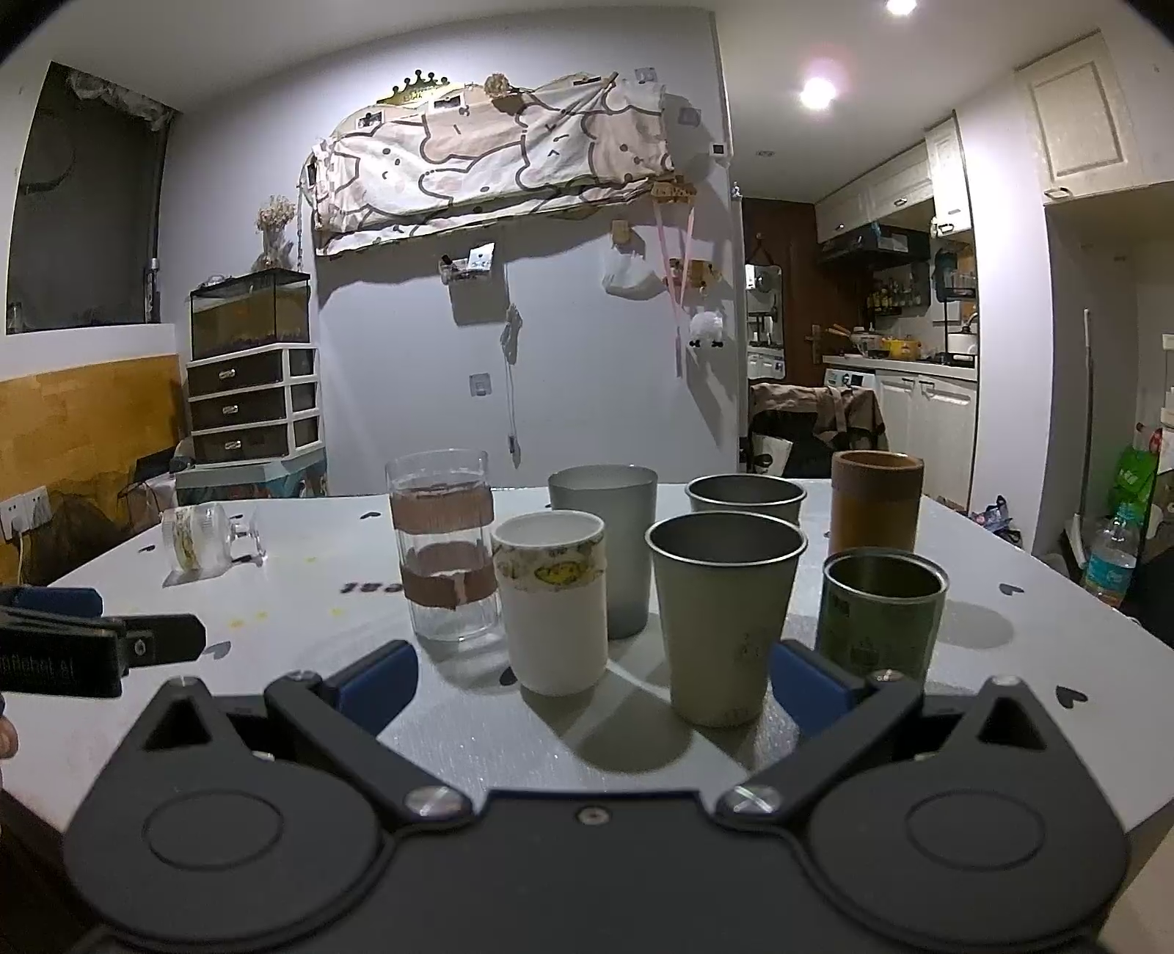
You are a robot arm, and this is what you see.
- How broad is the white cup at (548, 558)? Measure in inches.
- 2.2 in
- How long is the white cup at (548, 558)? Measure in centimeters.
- 10.3 cm
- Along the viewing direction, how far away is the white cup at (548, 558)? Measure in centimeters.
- 26.1 cm
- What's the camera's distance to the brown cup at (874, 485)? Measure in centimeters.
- 32.6 cm
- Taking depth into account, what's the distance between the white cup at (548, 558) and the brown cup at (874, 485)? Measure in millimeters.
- 218 mm
